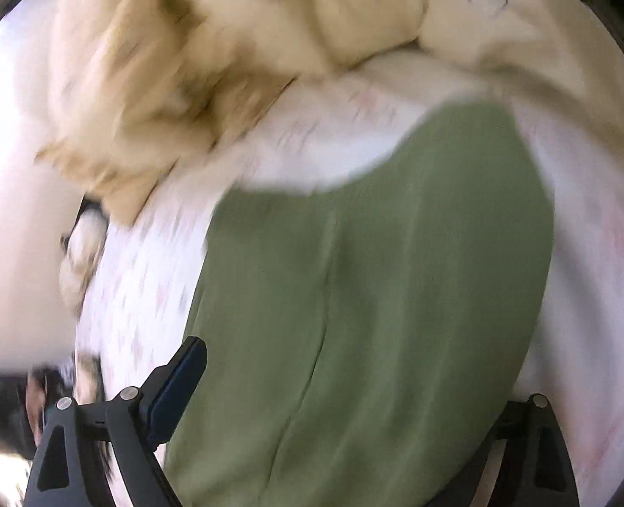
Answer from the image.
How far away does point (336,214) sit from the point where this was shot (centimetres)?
15.1 centimetres

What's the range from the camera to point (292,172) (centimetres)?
18.8 centimetres

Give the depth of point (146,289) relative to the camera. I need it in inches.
12.3 inches

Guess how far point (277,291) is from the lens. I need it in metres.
0.162 metres

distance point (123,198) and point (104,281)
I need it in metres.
0.314 metres

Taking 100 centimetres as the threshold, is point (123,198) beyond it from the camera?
no

